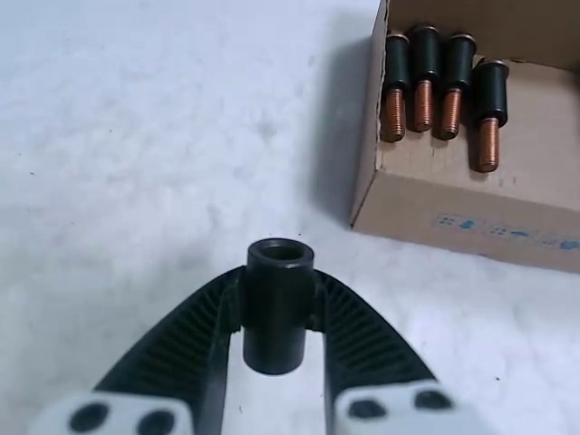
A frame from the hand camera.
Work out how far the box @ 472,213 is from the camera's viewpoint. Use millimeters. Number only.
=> 164
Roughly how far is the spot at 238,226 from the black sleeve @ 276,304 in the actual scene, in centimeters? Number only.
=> 8.9
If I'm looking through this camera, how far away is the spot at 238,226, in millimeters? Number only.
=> 202
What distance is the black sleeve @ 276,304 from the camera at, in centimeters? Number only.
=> 11.8
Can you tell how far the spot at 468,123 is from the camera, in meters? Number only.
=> 0.227
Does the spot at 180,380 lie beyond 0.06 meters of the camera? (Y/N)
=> Y
